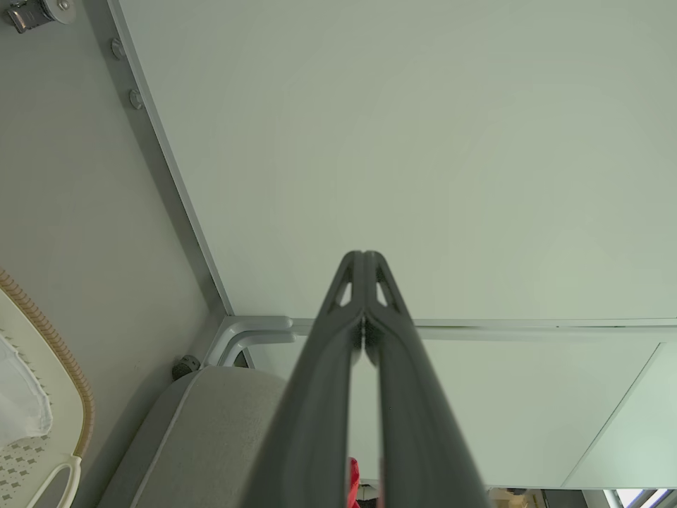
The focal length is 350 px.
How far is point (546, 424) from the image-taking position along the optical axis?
100.8 cm

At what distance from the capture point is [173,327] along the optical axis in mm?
802

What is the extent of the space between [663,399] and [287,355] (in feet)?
3.389

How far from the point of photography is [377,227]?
71.8 cm

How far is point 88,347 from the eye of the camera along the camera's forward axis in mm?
581

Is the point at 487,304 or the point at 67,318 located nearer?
the point at 67,318

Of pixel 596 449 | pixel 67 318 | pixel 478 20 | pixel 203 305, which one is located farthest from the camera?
pixel 596 449

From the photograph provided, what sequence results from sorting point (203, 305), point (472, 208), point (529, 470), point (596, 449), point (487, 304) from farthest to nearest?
point (529, 470), point (596, 449), point (203, 305), point (487, 304), point (472, 208)

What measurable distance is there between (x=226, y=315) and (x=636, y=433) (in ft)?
4.170

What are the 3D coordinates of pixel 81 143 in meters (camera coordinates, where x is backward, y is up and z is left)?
(-0.563, 0.182, 0.423)

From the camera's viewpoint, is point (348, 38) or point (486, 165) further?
point (486, 165)

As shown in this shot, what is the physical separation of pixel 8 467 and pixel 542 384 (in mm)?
1068

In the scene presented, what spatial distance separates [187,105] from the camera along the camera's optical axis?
614 mm

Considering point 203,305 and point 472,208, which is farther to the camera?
point 203,305

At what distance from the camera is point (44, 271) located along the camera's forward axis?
50.4 cm

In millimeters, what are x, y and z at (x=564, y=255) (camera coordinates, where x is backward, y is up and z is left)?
(-680, -2, -464)

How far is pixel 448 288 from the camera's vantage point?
0.791m

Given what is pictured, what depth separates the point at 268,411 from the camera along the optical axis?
656 millimetres

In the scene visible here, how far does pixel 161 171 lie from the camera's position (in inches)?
30.13

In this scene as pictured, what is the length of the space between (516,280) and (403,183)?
34.4cm

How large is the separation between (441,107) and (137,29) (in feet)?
1.695

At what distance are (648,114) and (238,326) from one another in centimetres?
97.5

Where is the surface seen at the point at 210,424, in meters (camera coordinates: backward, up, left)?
(-0.634, -0.309, 0.231)
